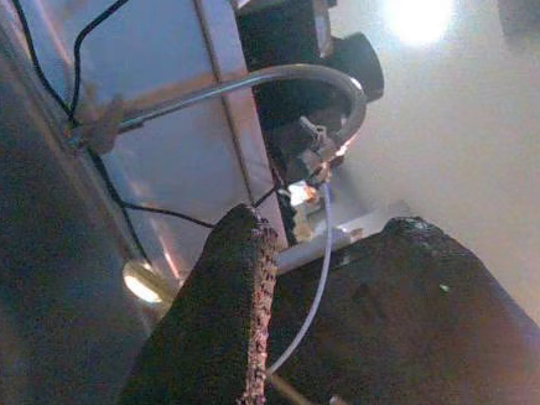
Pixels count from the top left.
What's the straight distance from the spot at (436, 304) over to the spot at (9, 229) (m)? Return JSON.
Answer: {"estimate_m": 0.572}
The spot at (436, 304) — depth (m)? Return JSON.
Answer: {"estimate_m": 0.073}
Tell me how far it is between the spot at (538, 399) and the spot at (364, 292). Report lengths in m. Return JSON.
Answer: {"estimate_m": 0.646}
Where along the depth axis is the spot at (330, 238), counting from the camera (m)? Return JSON.
Answer: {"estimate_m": 0.570}
How far away does the spot at (364, 292) sit from the point where this was shot (m)? Return JSON.
Answer: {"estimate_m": 0.694}
Need depth of the spot at (52, 148) from the camera. Report lengths in m. Return JSON.
Answer: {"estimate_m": 0.531}
